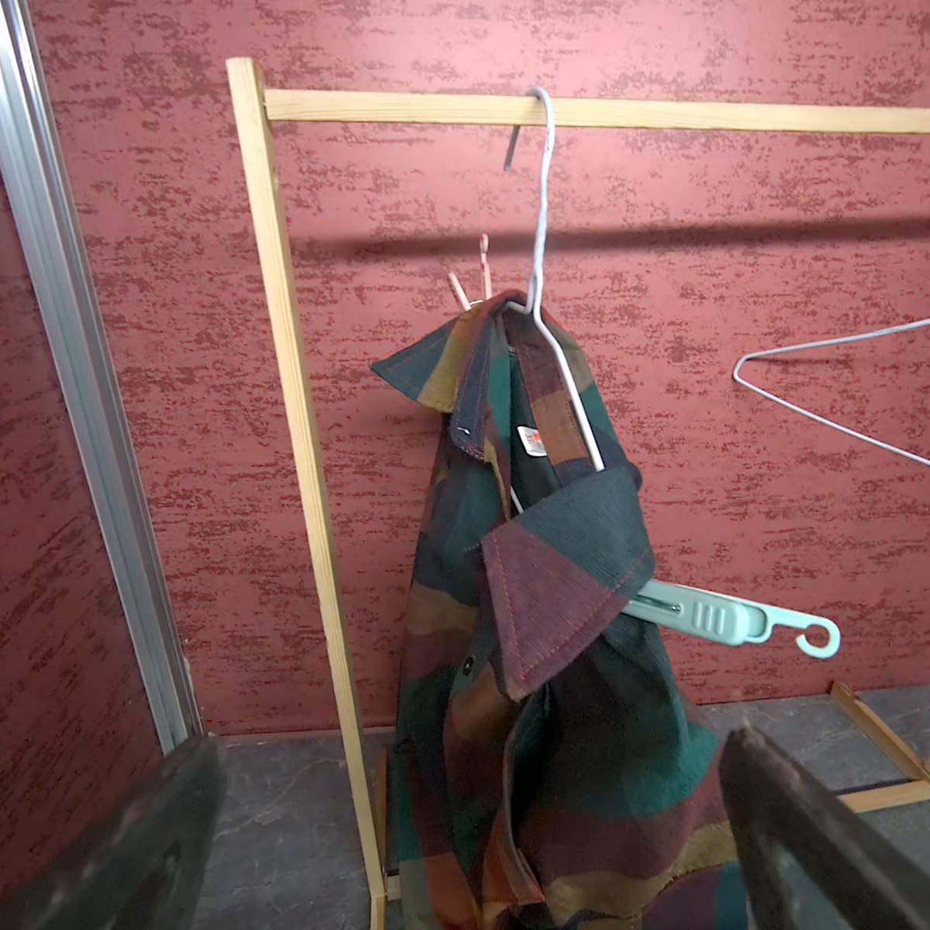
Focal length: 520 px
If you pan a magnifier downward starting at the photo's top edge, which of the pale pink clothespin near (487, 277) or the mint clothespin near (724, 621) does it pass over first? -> the pale pink clothespin
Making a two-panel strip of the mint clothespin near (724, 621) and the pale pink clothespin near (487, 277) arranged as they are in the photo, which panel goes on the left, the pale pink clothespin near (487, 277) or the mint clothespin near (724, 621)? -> the pale pink clothespin
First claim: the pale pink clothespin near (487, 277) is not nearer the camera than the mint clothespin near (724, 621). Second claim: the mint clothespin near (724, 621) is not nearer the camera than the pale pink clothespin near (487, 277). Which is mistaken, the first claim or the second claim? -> the second claim
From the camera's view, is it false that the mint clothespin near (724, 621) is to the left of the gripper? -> yes
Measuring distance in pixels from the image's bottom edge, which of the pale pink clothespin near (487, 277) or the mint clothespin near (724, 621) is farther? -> the pale pink clothespin
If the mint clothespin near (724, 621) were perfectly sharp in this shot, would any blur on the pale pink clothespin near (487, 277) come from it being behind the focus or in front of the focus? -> behind the focus
